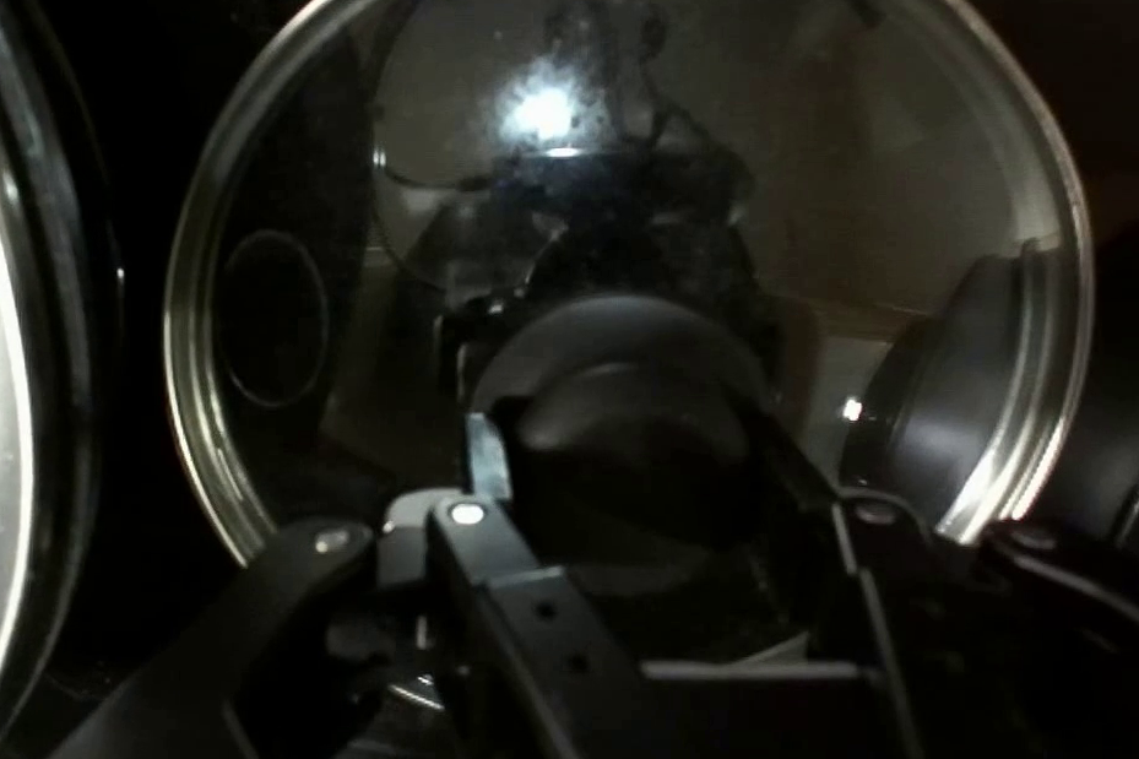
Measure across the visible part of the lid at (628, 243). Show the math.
Physical size ≈ 18.6 cm
Opposite edges: (174, 255), (1086, 232)
Size in the image = √((1086 − 174)² + (255 − 232)²) = 912 px
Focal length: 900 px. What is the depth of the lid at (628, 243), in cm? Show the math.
Distance from the camera = focal length × physical size / size in the image = 900 × 18.6 / 912 = 18.4 cm
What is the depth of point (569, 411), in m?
0.148
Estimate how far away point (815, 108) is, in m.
0.180
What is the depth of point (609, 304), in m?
0.160
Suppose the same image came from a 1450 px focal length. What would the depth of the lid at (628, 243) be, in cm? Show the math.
Distance from the camera = focal length × physical size / size in the image = 1450 × 18.6 / 912 = 29.6 cm
